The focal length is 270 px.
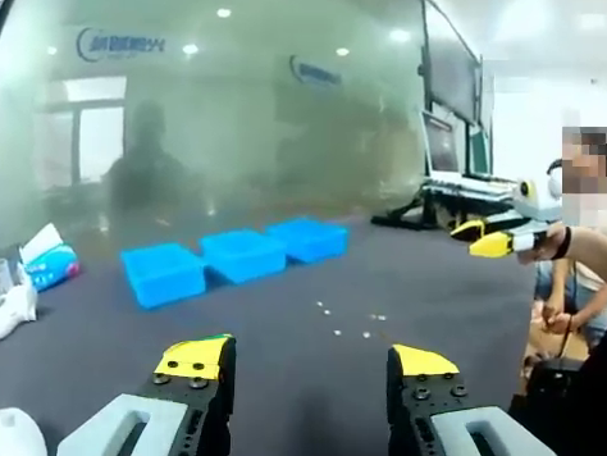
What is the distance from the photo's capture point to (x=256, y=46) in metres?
0.671

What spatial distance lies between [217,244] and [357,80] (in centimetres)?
85.0

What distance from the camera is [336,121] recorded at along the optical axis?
3.048 ft

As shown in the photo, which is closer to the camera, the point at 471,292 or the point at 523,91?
the point at 471,292

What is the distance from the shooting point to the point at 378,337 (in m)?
0.289

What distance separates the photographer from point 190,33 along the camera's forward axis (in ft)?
1.763

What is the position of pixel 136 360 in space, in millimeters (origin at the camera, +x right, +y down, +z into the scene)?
(-185, 145, 231)

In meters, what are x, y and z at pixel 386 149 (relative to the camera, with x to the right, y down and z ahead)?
(0.370, -0.356, 1.151)

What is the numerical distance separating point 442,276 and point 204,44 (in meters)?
0.792

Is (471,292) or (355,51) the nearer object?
(471,292)

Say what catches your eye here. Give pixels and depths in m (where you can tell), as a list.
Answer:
- blue-and-white pack [44, 264]
- dark table [281, 354]: 0.267 m

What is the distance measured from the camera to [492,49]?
1.910 m

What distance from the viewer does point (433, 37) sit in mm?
645

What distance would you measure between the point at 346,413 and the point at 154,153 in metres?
0.641

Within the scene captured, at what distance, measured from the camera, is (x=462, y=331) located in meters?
0.276

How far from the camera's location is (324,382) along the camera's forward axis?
224 mm

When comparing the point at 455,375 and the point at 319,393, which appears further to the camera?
the point at 319,393

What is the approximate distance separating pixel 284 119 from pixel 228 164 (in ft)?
0.767
